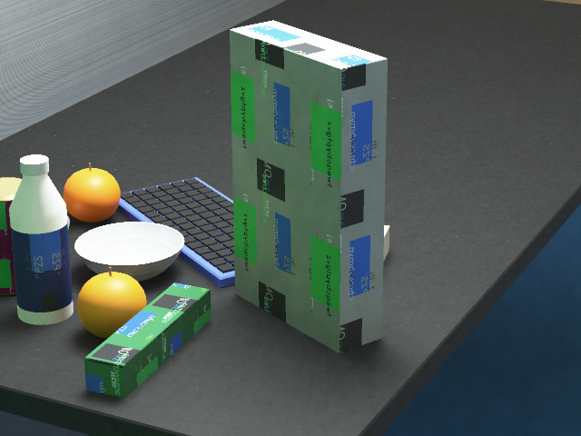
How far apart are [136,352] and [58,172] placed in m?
0.630

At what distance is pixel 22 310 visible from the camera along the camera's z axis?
5.265 ft

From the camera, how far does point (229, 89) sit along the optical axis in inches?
93.73

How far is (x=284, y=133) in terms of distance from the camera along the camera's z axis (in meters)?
1.519

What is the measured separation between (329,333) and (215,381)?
136 mm

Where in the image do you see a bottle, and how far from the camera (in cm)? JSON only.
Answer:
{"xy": [40, 246], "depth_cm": 156.7}

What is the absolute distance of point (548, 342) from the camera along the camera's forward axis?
2968 millimetres

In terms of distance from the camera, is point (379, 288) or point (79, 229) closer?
point (379, 288)

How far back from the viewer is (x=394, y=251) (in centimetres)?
178.0

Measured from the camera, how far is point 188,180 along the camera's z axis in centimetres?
195.7

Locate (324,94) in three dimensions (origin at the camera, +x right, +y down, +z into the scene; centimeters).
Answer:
(3.3, -12.2, 144.9)

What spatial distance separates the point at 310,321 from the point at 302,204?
0.425 ft

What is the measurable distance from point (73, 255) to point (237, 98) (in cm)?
33.4

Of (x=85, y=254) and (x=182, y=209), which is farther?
(x=182, y=209)

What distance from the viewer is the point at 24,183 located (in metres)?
1.559

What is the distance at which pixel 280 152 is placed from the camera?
153.3 cm

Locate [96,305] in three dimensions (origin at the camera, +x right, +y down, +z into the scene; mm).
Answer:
(-201, 91, 1534)

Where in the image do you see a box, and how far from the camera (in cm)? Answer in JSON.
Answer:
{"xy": [147, 341], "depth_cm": 148.5}

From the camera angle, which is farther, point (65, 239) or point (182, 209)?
point (182, 209)
